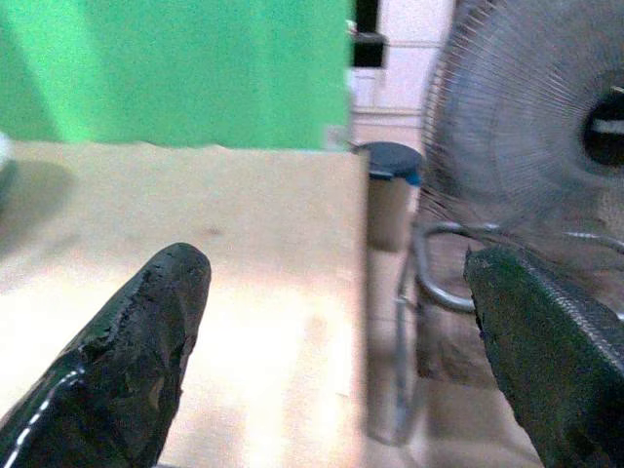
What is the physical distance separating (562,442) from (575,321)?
2.2cm

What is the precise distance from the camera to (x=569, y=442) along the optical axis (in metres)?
0.07

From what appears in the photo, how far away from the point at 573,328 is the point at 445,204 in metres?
0.63

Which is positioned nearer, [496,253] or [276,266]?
[496,253]

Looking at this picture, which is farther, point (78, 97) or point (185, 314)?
point (78, 97)

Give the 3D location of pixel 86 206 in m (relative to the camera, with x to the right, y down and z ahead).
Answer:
(-0.199, -0.020, 0.345)

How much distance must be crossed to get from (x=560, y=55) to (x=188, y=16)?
15.30 inches

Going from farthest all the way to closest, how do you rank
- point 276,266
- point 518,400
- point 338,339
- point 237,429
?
point 276,266 > point 338,339 > point 237,429 > point 518,400

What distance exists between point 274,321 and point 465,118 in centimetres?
40.9

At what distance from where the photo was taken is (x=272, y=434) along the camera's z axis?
18.3cm

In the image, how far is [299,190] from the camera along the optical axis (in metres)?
0.36

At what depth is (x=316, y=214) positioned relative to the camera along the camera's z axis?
0.33 m

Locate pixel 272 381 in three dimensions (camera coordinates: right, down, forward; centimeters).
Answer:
(-2.1, 7.9, 20.5)

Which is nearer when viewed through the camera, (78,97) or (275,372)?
(275,372)

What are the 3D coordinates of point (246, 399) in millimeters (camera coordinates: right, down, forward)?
(-33, 85, 197)

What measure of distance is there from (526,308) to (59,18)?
457 mm

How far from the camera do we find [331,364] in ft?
0.71

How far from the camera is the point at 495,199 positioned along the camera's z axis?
56.9cm

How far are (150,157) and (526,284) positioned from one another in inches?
16.36

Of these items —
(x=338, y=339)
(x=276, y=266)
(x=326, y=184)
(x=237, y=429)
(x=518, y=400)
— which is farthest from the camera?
(x=326, y=184)

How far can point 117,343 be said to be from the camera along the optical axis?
0.06 m

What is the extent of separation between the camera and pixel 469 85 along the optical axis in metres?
0.49

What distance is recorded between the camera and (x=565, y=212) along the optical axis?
527 millimetres
